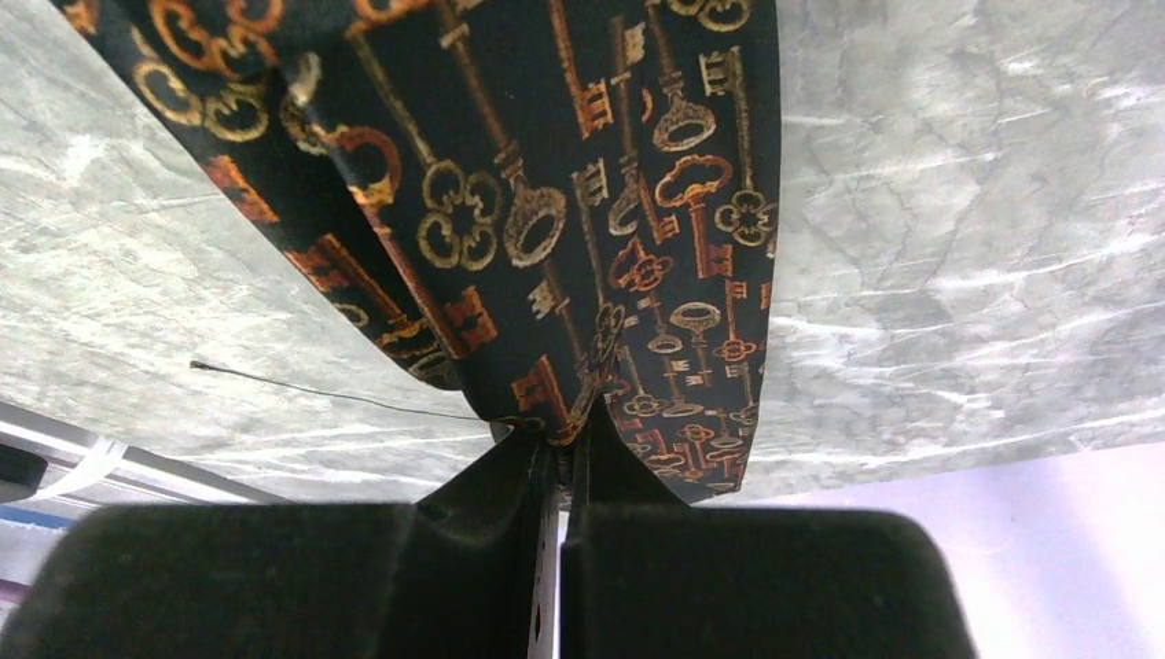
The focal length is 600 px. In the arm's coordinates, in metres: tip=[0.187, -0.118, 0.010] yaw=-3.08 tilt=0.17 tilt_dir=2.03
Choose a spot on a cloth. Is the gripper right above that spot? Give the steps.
Cloth: at (601, 144)
Where the gripper would land: (569, 382)
Error right in the picture ≈ 0.008 m
Error up in the picture ≈ 0.082 m
Picture right, in the arm's axes = (cos(yaw), sin(yaw)) = (cos(-3.08), sin(-3.08)) = (-0.998, -0.062)
Picture up, in the arm's axes = (-sin(yaw), cos(yaw)) = (0.062, -0.998)
Move = error right × picture right + error up × picture up = 0.008 × (-0.998, -0.062) + 0.082 × (0.062, -0.998) = (-0.003, -0.082) m
Goal = tip + move = (0.187, -0.118) + (-0.003, -0.082) = (0.184, -0.200) m
Distance to move = √((-0.003)² + (-0.082)²) = 0.082 m
Lined up (within 0.02 m)? 0.082 ≥ 0.02, so no
